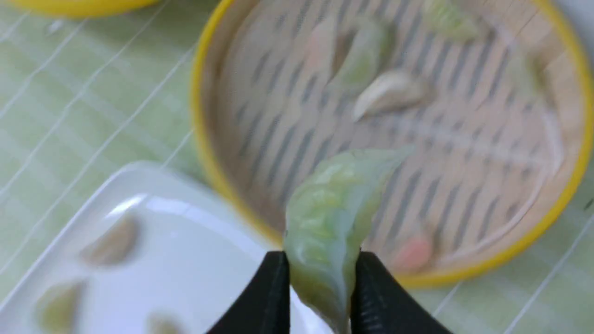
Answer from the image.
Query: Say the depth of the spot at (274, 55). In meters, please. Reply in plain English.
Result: From the viewpoint of this photo, the spot at (274, 55) is 0.307m away.
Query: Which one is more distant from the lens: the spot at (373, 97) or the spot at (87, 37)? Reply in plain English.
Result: Seen from the camera, of the spot at (373, 97) and the spot at (87, 37) the further one is the spot at (87, 37).
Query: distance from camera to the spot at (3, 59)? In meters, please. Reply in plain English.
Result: The spot at (3, 59) is at a depth of 0.367m.
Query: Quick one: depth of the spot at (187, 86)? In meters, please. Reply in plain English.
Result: The spot at (187, 86) appears at a camera distance of 0.352m.
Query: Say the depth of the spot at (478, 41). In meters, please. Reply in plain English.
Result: The spot at (478, 41) sits 0.306m from the camera.
